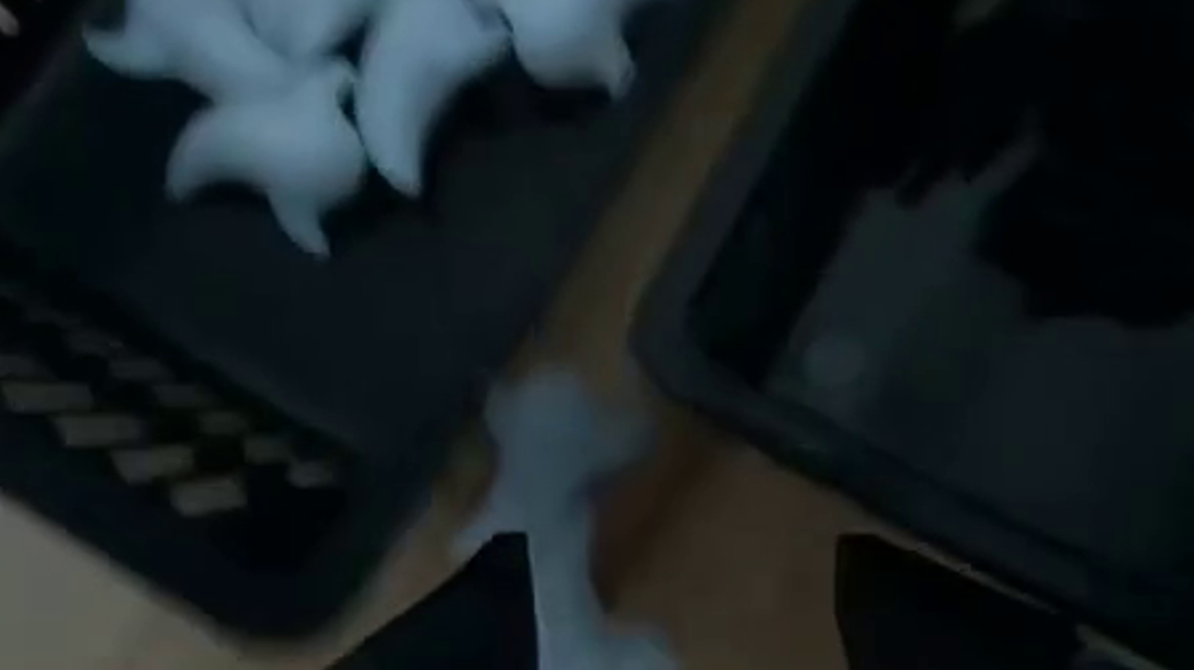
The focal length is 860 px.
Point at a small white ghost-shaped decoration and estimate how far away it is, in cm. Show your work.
Pixel: (275, 144)
Edges: (206, 110), (362, 171)
Span in pixels = √((362 - 206)² + (171 - 110)²) = 168 px
Physical span ≈ 2.6 cm
Depth = focal length × physical span / span in pixels = 860 × 2.6 / 168 = 13.3 cm
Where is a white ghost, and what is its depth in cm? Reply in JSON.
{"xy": [184, 41], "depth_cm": 13.0}
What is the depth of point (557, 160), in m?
0.13
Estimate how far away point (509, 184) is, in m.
0.13
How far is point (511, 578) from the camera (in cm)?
8.9
